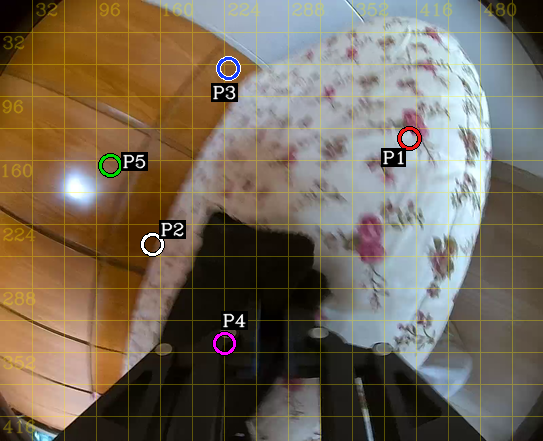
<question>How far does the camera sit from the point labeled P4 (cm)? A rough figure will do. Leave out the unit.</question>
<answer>7</answer>
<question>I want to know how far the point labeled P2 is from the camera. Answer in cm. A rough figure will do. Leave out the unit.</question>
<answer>56</answer>
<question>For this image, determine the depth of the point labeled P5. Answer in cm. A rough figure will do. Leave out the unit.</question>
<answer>43</answer>
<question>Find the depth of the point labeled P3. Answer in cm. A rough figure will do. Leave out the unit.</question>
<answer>50</answer>
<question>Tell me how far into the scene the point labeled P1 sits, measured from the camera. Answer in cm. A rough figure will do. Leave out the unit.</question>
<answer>11</answer>
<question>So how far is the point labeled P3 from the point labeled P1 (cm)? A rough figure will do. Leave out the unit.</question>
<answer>66</answer>
